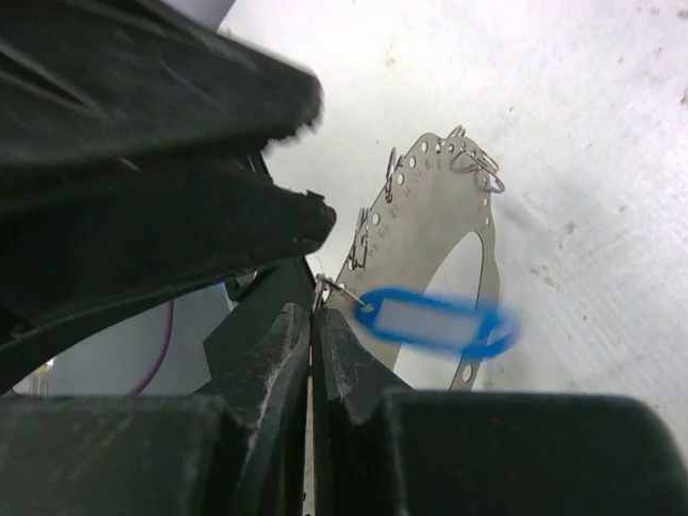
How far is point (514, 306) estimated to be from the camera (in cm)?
24.3

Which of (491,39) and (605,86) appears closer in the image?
(605,86)

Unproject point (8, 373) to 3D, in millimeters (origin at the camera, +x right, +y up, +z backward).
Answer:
(-86, -29, -114)

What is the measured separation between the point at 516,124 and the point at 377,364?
216mm

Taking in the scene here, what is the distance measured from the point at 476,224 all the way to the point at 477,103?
111mm

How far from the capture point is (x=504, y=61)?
0.280 metres

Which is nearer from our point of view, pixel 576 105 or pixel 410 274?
pixel 410 274

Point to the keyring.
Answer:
(441, 327)

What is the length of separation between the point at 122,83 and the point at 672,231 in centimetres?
22.0

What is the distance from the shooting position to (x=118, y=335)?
542mm

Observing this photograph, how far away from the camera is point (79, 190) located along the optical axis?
77 mm

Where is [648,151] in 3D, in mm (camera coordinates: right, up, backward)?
(139, 49, -218)

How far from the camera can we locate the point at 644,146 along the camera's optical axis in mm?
220

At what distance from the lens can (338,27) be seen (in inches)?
15.65

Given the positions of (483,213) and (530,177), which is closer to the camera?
(483,213)

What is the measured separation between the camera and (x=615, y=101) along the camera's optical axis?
0.765ft

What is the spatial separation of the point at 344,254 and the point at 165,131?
0.257 metres

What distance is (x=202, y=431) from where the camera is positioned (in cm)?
3.6
